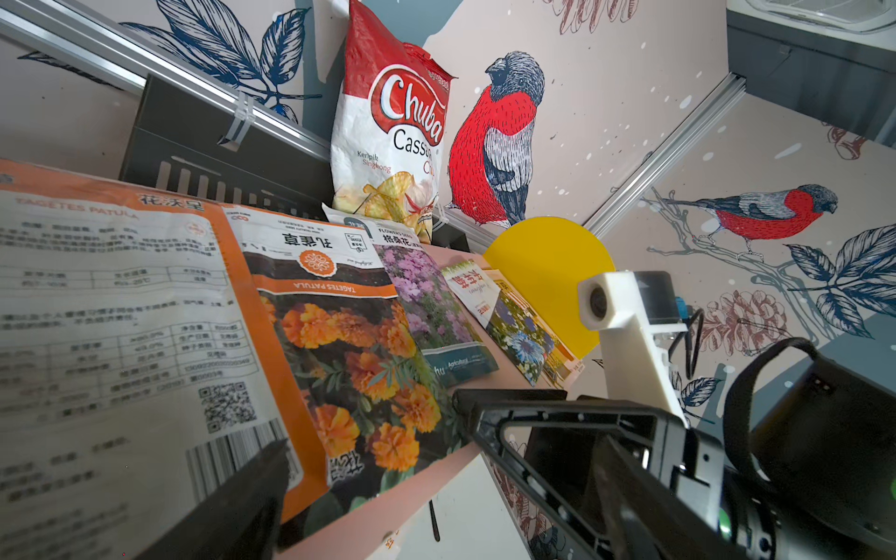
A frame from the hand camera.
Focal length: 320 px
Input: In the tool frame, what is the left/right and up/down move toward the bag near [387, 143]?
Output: 5.4 centimetres to the left and 5.5 centimetres up
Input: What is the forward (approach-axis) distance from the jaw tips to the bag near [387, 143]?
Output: 27.0 centimetres
